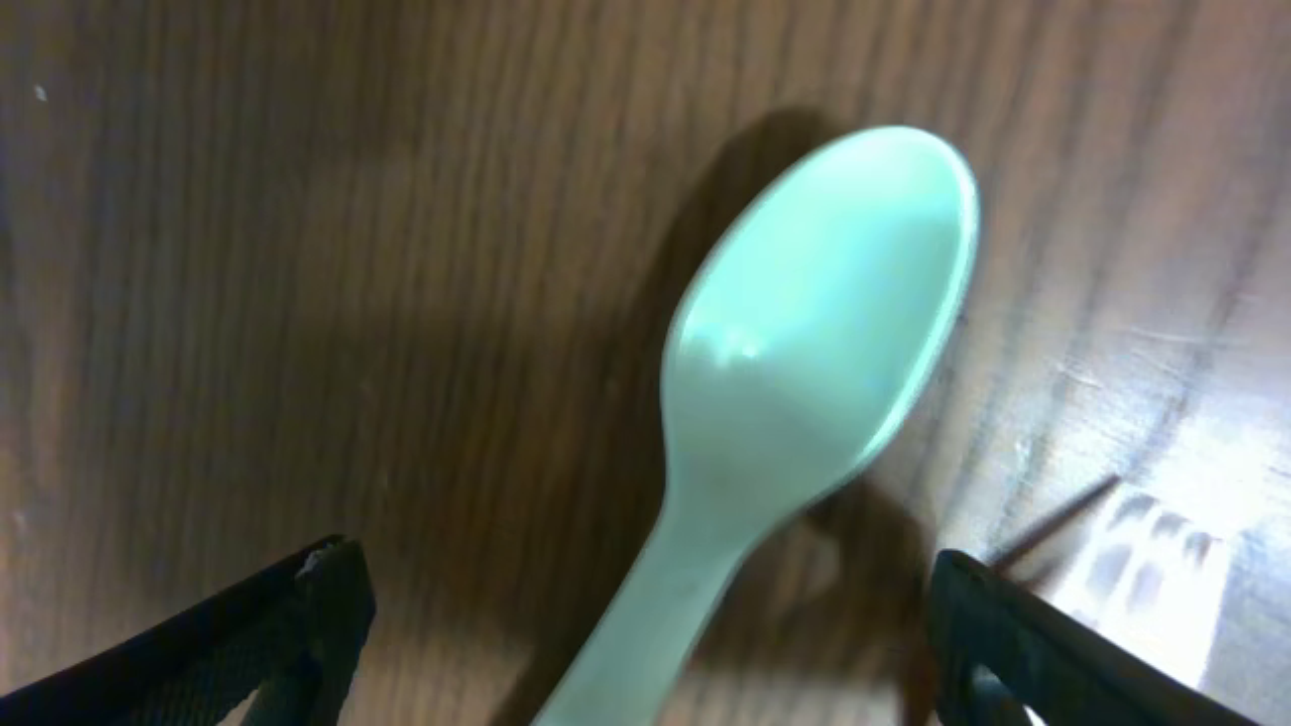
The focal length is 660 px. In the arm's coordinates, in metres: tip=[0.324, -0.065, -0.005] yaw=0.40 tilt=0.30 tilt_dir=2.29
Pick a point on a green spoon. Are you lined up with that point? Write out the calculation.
Green spoon: pixel (813, 321)
Spot straight below the gripper: (643, 575)
Gap right in the image ~ 0.024 m
Gap up in the image ~ 0.040 m
Image right, in the arm's axes = (cos(yaw), sin(yaw)) = (cos(0.40), sin(0.40)) = (0.921, 0.389)
Image up, in the arm's axes = (-sin(yaw), cos(yaw)) = (-0.389, 0.921)
Move = gap right * image right + gap up * image up = 0.024 * (0.921, 0.389) + 0.040 * (-0.389, 0.921) = (0.007, 0.046) m
Target = tip + move = (0.324, -0.065) + (0.007, 0.046) = (0.331, -0.019) m
Length of the move = sqrt(0.007**2 + 0.046**2) = 0.047 m
Lined up (within 0.02 m)? 0.047 >= 0.02, so no
